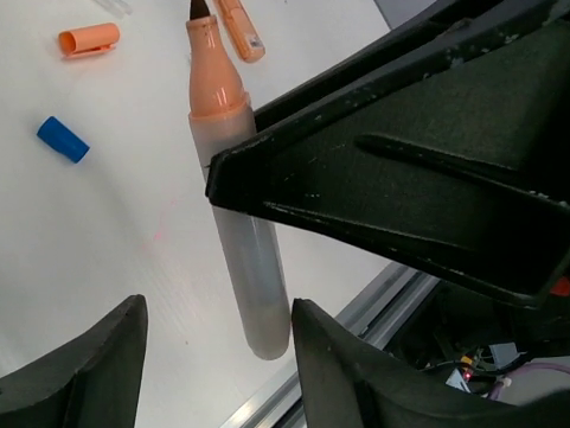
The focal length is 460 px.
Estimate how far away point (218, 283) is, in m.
0.346
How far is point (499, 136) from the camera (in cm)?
9.7
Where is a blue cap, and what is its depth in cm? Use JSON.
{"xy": [52, 131], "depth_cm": 29.5}
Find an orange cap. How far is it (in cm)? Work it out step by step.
Position in the image: (91, 40)
Edge pixels: (59, 46), (118, 35)
Apparent size = sqrt((118 - 59)^2 + (46 - 35)^2) = 60 px
Actual size: about 4.3 cm
Distance from the camera = focal length * actual size / apparent size = 460 * 4.3 / 60 = 33.0 cm
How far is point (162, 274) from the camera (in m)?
0.322
